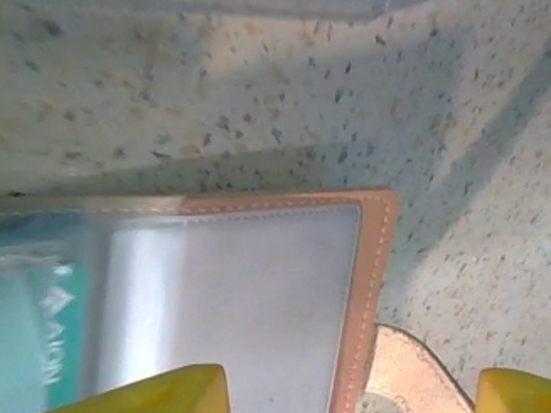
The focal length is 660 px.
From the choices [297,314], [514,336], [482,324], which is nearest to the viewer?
[297,314]

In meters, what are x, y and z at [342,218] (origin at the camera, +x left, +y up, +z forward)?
(-0.016, -0.003, 0.154)

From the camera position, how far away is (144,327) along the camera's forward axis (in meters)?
0.132

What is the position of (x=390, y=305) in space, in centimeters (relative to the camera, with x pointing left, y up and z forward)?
(-3.6, -3.0, 20.2)

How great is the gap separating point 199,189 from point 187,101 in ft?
0.065

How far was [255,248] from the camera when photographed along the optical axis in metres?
0.141

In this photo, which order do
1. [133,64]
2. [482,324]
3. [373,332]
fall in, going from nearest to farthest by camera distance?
[133,64] → [373,332] → [482,324]

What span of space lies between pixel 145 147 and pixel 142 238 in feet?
0.060

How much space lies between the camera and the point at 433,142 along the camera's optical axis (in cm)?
18.8

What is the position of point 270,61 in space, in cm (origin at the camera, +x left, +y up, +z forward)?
(0.1, 3.1, 14.1)

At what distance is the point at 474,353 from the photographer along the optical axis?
251 mm

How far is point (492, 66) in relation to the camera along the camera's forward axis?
19.4 cm

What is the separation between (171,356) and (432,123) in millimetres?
97

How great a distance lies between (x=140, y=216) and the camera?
0.126 meters

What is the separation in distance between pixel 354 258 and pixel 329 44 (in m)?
0.052

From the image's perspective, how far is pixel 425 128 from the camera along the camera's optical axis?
0.183m

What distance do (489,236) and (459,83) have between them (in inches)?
2.60

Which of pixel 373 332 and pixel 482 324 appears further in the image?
pixel 482 324

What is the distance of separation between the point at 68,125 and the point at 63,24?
1.8cm

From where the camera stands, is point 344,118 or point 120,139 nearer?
point 120,139

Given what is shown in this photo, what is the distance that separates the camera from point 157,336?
0.134 metres

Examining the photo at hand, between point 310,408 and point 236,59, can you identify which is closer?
point 236,59

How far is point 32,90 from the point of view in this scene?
11.3cm
